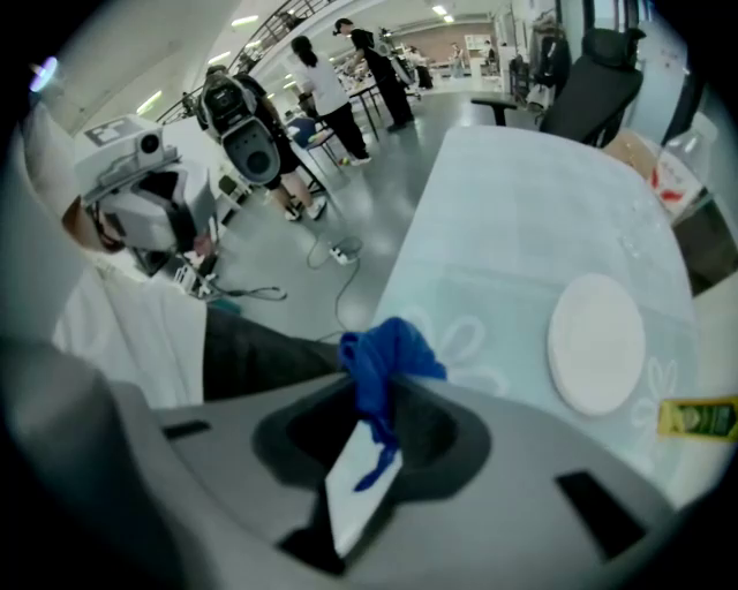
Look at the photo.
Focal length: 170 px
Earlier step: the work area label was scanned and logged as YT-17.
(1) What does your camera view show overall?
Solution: A fisheye view of a busy indoor workspace, with a covered table beside the gripper, an empty office chair, and several people standing near tables in the background.
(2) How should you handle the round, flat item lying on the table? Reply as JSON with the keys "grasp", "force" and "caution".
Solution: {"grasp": "pinch it by opposite edges or across its rim", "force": "light to moderate", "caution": "keep it level and avoid dragging the table cover"}
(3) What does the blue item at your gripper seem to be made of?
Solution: Soft, crumpled fabric or similar
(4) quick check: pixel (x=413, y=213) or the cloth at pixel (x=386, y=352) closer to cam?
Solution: The cloth at pixel (x=386, y=352).
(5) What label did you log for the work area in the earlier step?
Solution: The work area label was logged as YT-17.
